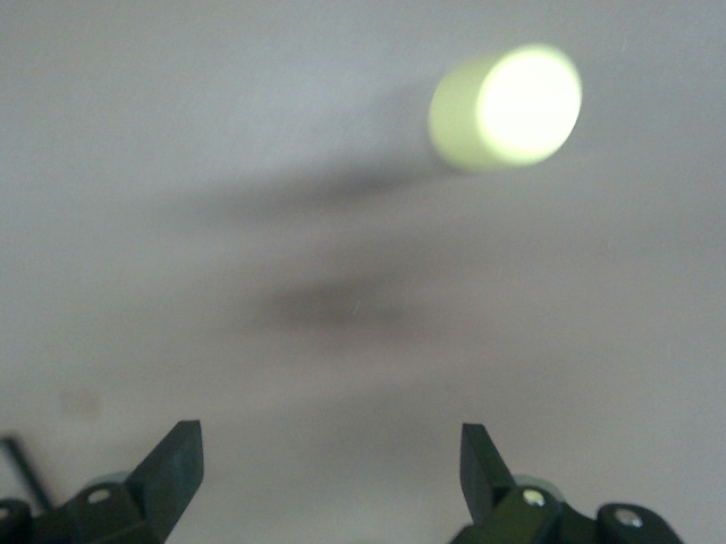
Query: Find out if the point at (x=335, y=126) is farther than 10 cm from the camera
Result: yes
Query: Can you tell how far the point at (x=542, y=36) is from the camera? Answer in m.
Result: about 0.299 m
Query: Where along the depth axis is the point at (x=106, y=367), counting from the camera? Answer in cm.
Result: about 34.6 cm
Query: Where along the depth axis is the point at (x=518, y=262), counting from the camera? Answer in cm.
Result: about 34.4 cm
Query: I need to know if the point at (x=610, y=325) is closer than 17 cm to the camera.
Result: no
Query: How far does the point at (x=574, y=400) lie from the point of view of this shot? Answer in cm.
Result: about 38.5 cm
